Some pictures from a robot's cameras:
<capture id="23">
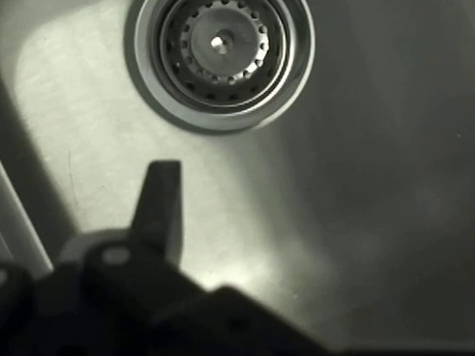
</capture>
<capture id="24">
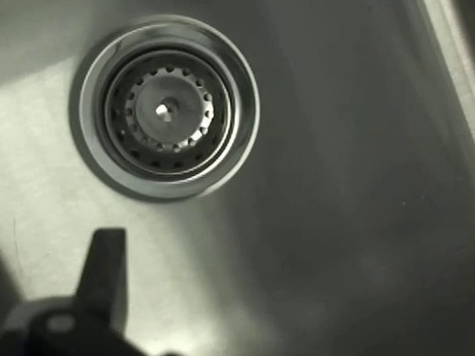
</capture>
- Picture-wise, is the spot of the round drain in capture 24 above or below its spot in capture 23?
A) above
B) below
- B)
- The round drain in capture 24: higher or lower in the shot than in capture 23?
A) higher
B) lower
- B)
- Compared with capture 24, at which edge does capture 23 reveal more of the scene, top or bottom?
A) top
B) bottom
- B)
